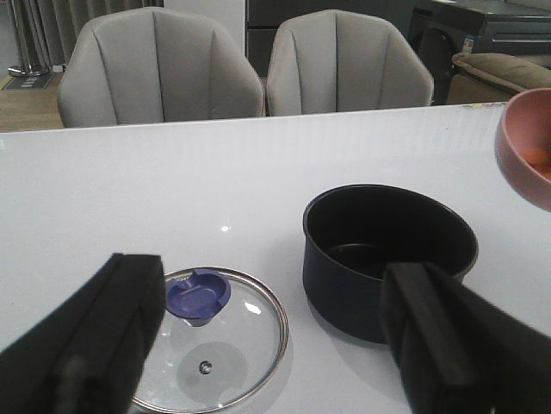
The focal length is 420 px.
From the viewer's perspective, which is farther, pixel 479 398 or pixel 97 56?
pixel 97 56

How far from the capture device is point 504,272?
1.697 feet

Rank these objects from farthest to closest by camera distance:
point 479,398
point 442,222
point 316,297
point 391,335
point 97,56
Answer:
point 97,56, point 442,222, point 316,297, point 391,335, point 479,398

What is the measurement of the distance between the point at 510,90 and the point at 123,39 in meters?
1.350

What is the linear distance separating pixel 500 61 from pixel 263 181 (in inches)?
56.71

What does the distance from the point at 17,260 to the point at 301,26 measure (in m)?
0.929

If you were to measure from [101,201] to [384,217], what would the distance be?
0.398 m

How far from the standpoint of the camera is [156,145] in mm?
784

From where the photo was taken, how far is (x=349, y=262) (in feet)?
1.678

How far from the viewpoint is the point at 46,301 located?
45.0 cm

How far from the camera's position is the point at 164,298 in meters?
0.107

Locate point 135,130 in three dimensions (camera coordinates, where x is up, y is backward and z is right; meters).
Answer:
(0.116, -0.835, -0.275)

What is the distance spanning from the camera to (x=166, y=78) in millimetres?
1098

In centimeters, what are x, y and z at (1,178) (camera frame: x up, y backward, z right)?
(1.8, -65.9, -42.2)

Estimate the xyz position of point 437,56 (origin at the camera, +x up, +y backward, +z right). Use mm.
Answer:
(634, -2038, 771)

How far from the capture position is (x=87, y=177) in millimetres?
673

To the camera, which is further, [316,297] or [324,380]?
[316,297]

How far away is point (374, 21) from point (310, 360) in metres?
1.064

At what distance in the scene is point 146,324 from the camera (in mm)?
94

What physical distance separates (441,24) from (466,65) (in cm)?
38.3

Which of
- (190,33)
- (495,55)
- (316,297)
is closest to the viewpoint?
(316,297)

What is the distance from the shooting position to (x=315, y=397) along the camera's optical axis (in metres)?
0.368

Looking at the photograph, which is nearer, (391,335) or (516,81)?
(391,335)
